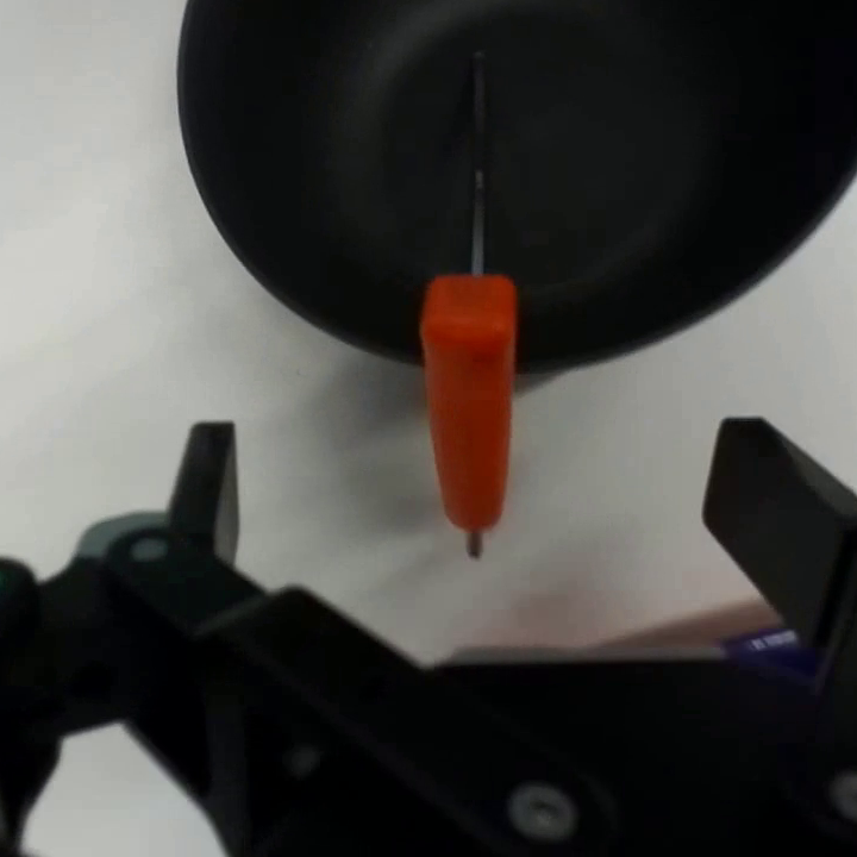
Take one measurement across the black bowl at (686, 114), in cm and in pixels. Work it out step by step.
Actual size ≈ 17.8 cm
Edges: (198, 185), (845, 185)
Size in the image = 845 − 198 = 647 px
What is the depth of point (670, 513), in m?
0.262
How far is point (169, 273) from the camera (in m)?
0.320
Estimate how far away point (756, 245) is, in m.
0.243
